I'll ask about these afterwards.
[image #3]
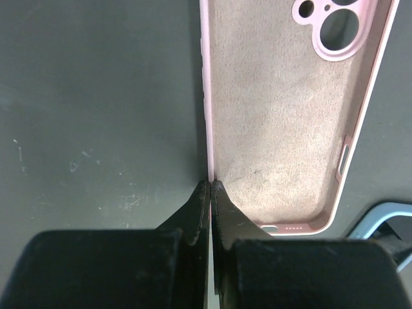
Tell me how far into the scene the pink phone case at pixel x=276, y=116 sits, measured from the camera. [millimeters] 135
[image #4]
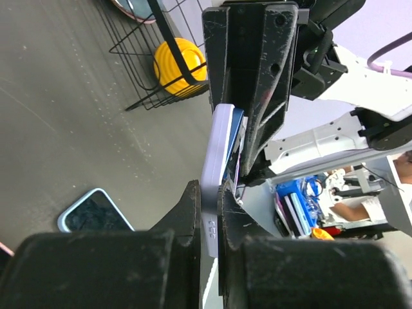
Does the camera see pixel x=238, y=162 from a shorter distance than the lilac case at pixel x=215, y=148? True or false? False.
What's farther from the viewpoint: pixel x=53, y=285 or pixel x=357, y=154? pixel x=357, y=154
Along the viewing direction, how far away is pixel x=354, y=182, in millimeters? 1427
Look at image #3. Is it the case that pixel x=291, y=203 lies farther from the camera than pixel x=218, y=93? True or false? True.
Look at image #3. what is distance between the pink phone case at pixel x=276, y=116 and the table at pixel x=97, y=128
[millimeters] 92
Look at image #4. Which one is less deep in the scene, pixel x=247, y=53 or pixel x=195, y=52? pixel x=247, y=53
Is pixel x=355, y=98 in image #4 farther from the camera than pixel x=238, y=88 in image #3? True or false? True.
